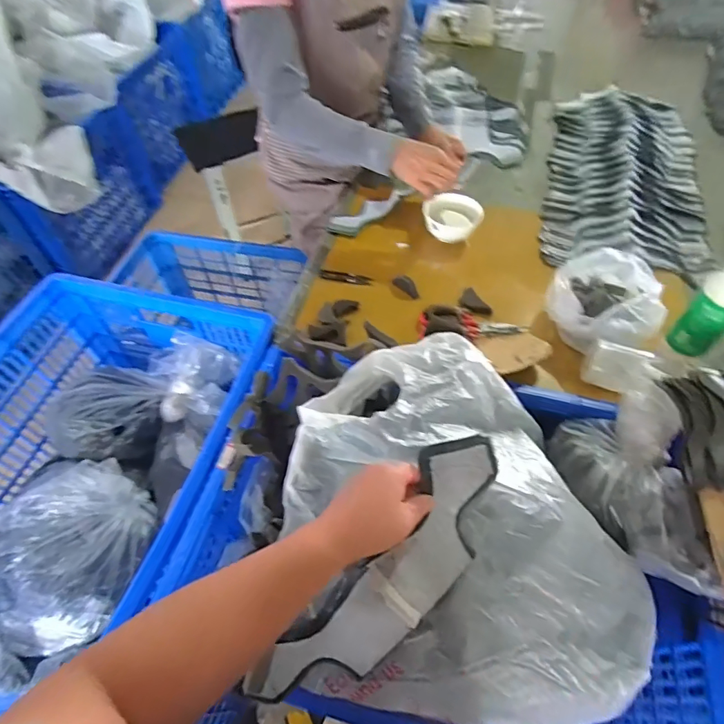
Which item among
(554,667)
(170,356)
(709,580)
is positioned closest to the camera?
(554,667)

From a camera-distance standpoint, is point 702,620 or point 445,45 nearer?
point 702,620

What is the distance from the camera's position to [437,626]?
0.419 metres

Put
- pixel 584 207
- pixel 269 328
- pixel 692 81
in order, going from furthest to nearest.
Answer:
pixel 692 81
pixel 584 207
pixel 269 328

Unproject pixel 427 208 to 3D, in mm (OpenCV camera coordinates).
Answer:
(133, -307, 939)

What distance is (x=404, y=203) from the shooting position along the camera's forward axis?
99.0 cm

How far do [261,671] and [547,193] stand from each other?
1086 millimetres

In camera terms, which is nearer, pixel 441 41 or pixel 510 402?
pixel 510 402

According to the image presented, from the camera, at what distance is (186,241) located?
1.257 metres

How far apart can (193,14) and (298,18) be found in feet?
6.616

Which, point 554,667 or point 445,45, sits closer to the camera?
point 554,667

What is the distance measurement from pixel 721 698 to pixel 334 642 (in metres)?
0.427

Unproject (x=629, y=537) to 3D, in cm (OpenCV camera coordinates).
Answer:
(31.8, 21.0, 52.2)

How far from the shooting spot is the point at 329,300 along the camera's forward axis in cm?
85.2

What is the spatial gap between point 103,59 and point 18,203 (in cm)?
58.3

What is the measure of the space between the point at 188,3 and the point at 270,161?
1.896 metres

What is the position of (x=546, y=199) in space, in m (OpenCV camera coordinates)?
(0.425, -0.371, 1.064)

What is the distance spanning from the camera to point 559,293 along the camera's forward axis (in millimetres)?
756

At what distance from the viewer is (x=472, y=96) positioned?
1.194 meters

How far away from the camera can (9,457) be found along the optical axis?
861 mm

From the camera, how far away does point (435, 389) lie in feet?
1.719

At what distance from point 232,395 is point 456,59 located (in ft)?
4.497

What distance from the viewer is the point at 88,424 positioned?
820 millimetres
